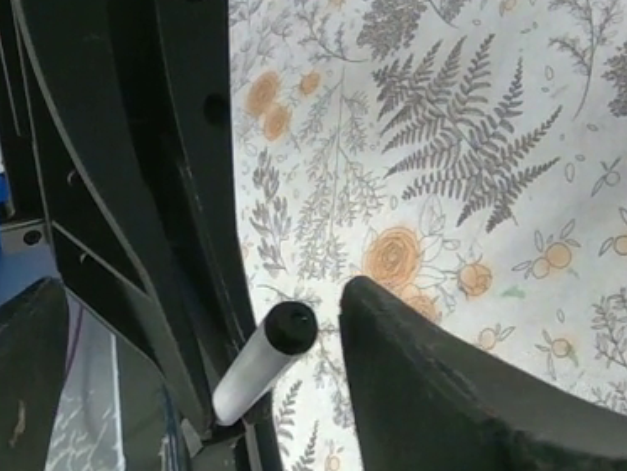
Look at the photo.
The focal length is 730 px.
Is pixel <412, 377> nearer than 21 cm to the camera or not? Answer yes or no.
yes
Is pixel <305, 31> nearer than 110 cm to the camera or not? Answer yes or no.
yes
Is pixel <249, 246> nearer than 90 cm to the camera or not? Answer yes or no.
yes
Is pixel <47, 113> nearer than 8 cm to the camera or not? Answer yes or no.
no
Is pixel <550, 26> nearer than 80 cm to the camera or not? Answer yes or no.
yes
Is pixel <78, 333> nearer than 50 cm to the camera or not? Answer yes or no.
no
